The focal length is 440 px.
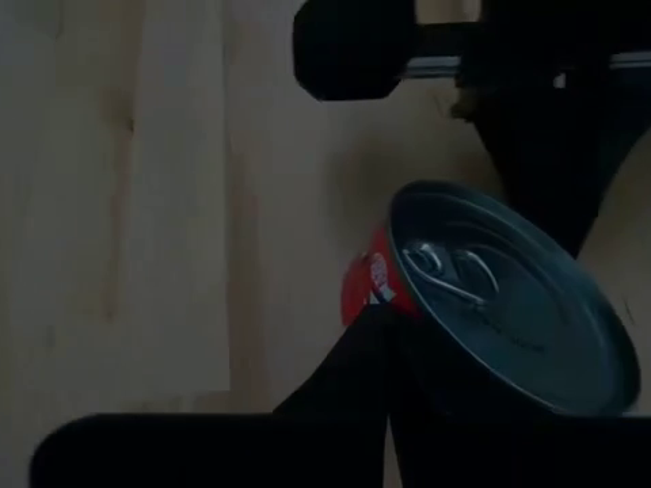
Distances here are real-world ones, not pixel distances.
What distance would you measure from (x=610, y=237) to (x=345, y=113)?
0.135 meters

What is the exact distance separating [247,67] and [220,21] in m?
0.042

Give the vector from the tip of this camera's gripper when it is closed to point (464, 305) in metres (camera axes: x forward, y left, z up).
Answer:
(0.019, -0.026, 0.001)

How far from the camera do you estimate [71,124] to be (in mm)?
226

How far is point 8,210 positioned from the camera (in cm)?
20.5

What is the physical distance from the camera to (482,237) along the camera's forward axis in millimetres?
141

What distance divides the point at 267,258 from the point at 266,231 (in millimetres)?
13

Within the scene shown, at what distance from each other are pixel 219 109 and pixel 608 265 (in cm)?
19.5

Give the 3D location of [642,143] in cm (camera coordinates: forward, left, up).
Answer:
(20.5, -15.2, 4.9)

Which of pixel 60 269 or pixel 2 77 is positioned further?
pixel 2 77

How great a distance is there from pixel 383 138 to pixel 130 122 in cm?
12.7

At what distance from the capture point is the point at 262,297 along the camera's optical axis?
18.1cm

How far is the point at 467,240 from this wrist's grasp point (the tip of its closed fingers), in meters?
0.049

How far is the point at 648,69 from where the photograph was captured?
0.138m

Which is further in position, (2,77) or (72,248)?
(2,77)

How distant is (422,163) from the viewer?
20.5 cm

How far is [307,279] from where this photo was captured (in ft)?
0.602

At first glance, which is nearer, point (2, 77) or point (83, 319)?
point (83, 319)

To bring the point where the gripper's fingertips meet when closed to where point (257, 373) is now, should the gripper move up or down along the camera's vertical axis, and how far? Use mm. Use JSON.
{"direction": "down", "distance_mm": 30}

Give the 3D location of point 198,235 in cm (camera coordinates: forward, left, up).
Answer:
(19.5, 5.5, 0.4)

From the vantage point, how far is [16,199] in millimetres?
208

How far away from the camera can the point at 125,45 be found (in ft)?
0.819

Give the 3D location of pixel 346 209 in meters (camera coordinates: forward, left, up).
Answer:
(0.197, -0.010, 0.015)

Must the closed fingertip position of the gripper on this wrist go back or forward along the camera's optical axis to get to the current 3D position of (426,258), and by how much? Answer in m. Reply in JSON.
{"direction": "forward", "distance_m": 0.028}

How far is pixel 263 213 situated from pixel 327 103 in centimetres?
7.0

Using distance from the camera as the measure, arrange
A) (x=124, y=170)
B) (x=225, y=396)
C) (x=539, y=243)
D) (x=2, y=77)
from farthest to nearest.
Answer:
(x=2, y=77), (x=124, y=170), (x=225, y=396), (x=539, y=243)

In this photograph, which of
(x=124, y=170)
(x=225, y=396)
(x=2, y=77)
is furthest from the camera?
(x=2, y=77)
